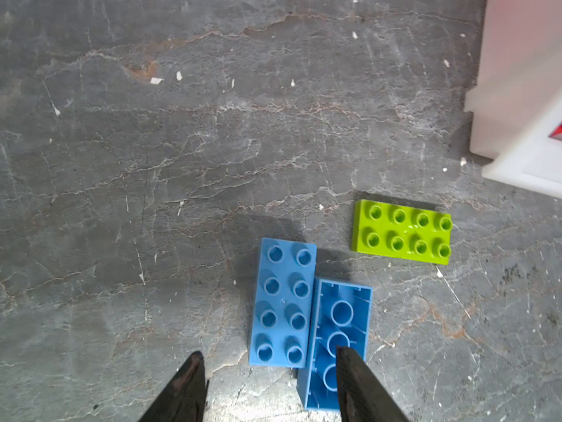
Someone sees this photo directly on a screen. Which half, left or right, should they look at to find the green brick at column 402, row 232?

right

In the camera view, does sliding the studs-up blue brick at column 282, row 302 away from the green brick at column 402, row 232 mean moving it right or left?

left

